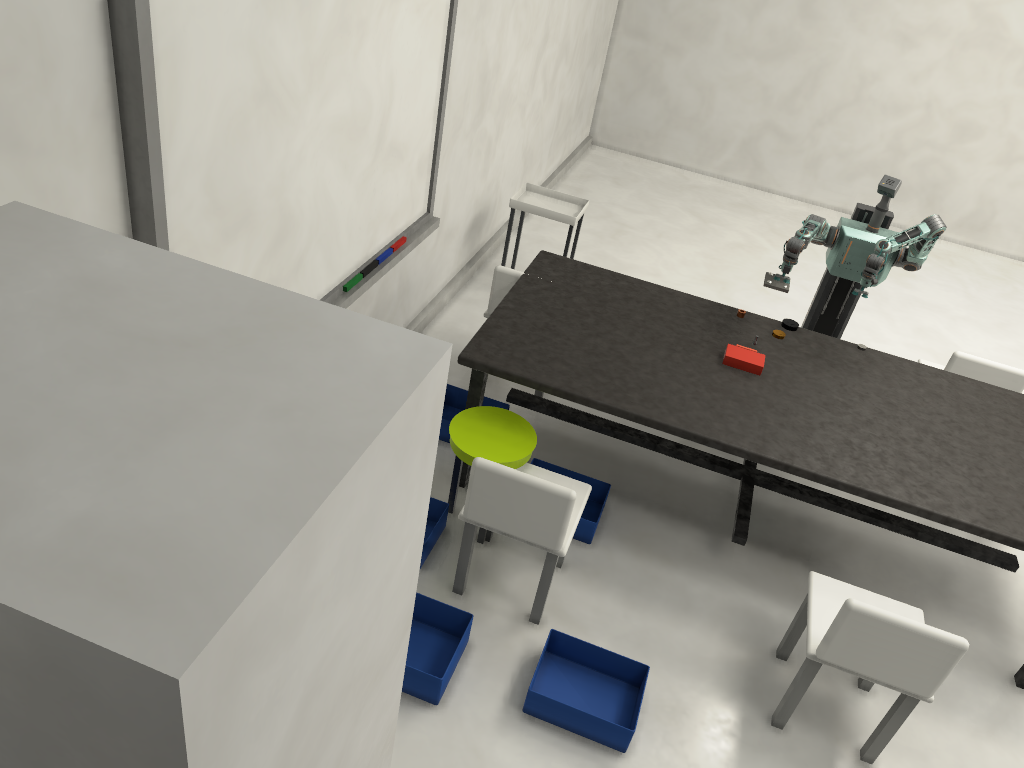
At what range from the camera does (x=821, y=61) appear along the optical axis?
7.538 metres

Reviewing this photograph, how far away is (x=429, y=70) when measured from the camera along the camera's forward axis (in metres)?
3.839

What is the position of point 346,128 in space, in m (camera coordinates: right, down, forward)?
(-0.654, -1.010, 3.231)

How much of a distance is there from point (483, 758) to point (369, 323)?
2.047 meters

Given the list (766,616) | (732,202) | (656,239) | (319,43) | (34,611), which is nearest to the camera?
(34,611)

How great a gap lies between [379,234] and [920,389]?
269.4 cm

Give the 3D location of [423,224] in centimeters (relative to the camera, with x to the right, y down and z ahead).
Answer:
(-47.3, -85.2, 436.9)

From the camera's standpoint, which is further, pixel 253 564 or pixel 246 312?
pixel 246 312

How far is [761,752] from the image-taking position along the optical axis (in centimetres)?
304.1

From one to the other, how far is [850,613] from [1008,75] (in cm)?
647.8

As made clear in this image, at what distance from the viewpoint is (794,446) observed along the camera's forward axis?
336.0 cm

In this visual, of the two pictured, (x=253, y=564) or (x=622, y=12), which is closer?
(x=253, y=564)

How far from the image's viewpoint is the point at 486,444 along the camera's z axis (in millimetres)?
3422

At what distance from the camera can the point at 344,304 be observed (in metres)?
3.606

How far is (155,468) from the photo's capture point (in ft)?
3.294

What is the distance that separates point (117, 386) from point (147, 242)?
1365 millimetres

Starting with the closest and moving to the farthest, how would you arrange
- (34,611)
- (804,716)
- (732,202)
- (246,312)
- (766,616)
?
(34,611) < (246,312) < (804,716) < (766,616) < (732,202)

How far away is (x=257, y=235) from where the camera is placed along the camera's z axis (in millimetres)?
2851

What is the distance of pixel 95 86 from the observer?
2.026 metres

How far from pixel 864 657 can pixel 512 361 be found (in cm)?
174.6

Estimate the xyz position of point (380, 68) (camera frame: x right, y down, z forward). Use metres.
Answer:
(-0.539, -1.292, 3.348)

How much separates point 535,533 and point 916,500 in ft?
4.944

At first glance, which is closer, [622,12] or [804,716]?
[804,716]
